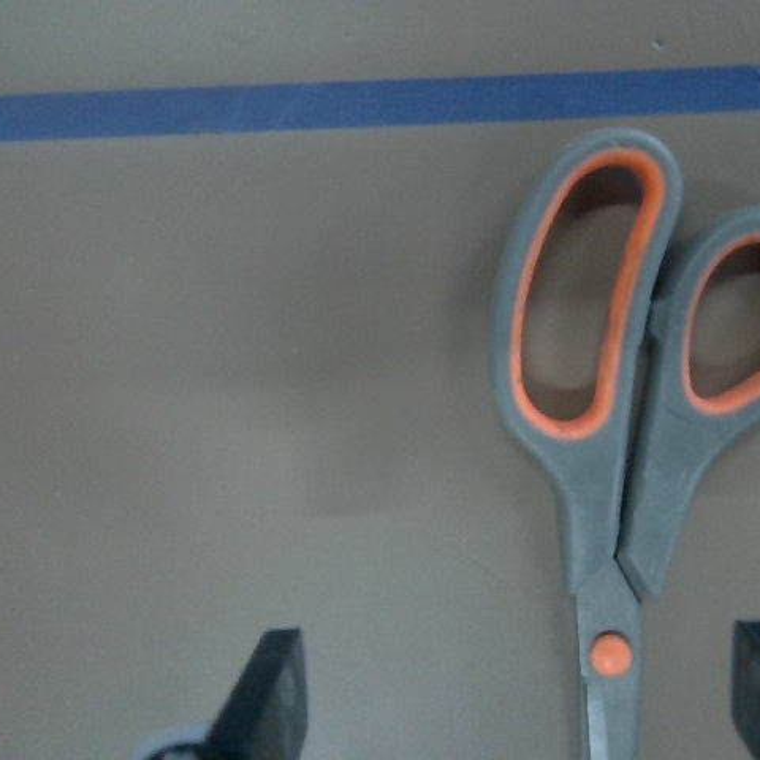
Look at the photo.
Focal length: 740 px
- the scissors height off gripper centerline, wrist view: Up by 0.028 m
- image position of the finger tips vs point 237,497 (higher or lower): Lower
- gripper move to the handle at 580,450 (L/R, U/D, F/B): Right by 0.015 m, up by 0.041 m, forward by 0.011 m
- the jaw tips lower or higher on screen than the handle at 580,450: Lower
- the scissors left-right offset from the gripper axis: Right by 0.027 m
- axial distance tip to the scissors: 0.017 m
